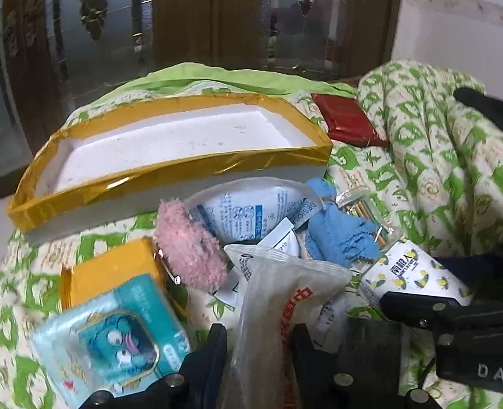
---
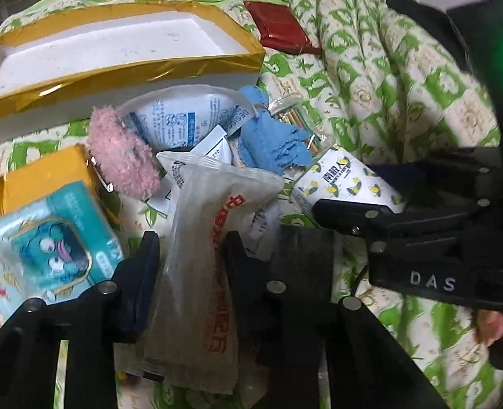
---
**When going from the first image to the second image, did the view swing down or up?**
down

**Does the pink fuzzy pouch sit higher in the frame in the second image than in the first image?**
yes

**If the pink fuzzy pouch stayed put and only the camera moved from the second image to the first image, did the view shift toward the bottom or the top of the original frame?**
the top

